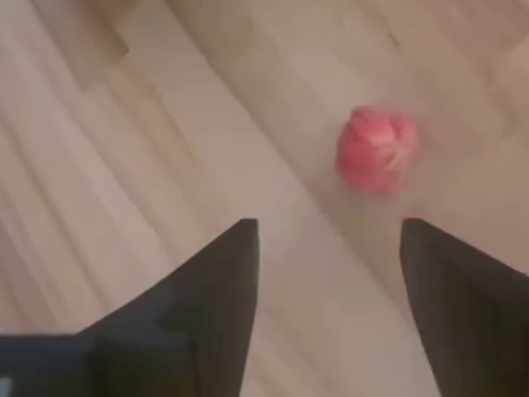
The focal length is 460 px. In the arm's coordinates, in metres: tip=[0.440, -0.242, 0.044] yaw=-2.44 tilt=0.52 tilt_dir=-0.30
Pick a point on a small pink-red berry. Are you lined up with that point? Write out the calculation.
Small pink-red berry: at (377, 151)
Where the gripper would land: (369, 220)
Offset right in the picture ≈ 0.005 m
Offset up in the picture ≈ 0.022 m
Picture right, in the arm's axes = (cos(yaw), sin(yaw)) = (cos(-2.44), sin(-2.44)) = (-0.764, -0.645)
Picture up, in the arm's axes = (-sin(yaw), cos(yaw)) = (0.645, -0.764)
Move = offset right × picture right + offset up × picture up = 0.005 × (-0.764, -0.645) + 0.022 × (0.645, -0.764) = (0.010, -0.020) m
Goal = tip + move = (0.440, -0.242) + (0.010, -0.020) = (0.450, -0.262) m
Length of the move = √(0.010² + (-0.020)²) = 0.022 m
Lined up (within 0.02 m)? 0.022 ≥ 0.02, so no
